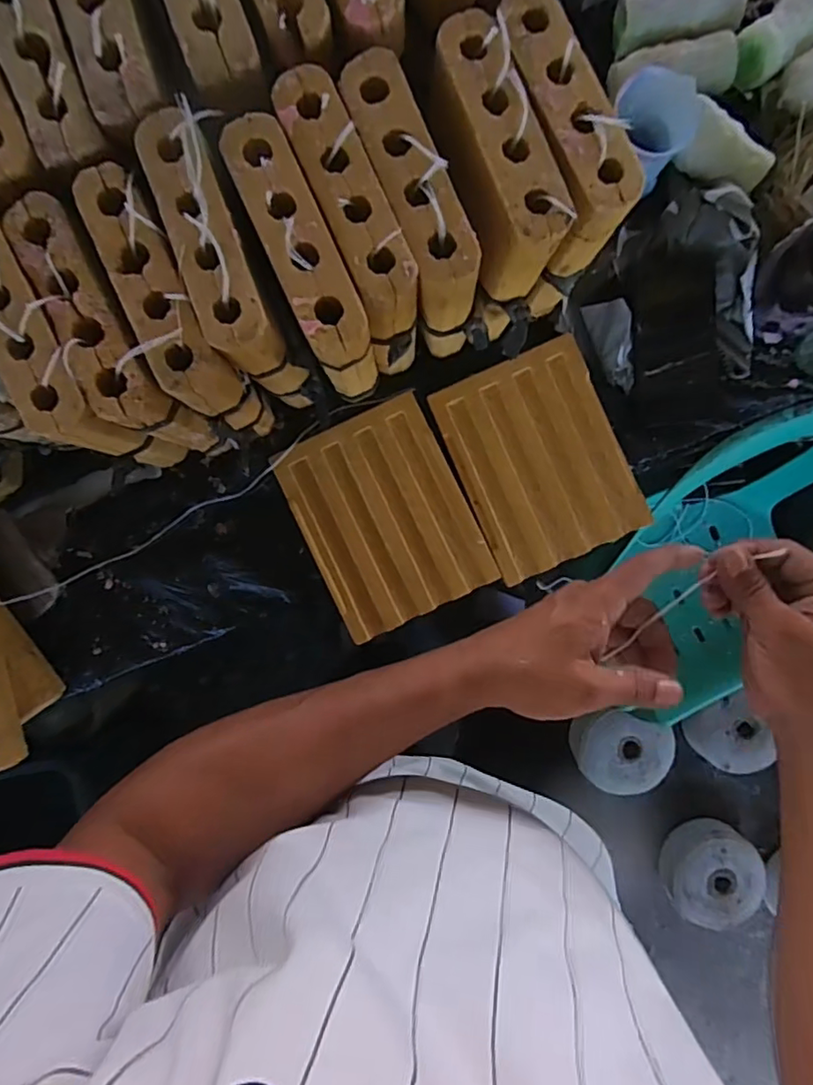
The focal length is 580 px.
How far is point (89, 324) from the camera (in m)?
0.393
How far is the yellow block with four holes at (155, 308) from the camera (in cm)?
42.2
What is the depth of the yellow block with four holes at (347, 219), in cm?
42.7
